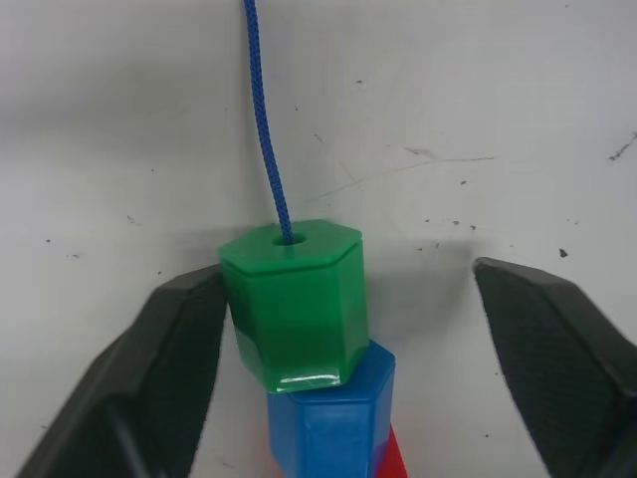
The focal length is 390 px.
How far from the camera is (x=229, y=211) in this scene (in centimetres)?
10.0

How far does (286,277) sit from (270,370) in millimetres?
22

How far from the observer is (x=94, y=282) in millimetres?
103

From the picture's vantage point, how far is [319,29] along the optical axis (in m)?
0.090

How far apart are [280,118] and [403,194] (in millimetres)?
37

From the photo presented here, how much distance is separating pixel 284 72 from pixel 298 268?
4.7 cm

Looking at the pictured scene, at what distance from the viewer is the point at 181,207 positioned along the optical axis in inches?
3.88

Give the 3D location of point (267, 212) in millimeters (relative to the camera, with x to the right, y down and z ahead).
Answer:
(-13, -7, 100)

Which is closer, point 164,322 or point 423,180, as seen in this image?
point 164,322

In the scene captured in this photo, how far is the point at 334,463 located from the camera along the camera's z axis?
0.301 ft

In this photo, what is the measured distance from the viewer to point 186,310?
7.7cm

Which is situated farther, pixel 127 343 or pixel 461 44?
pixel 461 44

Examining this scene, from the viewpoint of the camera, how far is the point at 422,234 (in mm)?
106

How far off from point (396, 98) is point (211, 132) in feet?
0.151

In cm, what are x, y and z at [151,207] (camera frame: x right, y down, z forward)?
(-4.2, -0.8, 9.8)

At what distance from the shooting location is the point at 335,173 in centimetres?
10.1

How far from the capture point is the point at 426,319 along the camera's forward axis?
0.111 m

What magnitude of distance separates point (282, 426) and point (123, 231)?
0.063 m

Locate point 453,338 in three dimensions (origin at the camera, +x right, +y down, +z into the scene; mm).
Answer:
(39, 29, 113)

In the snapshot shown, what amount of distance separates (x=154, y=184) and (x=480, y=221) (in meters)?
0.085
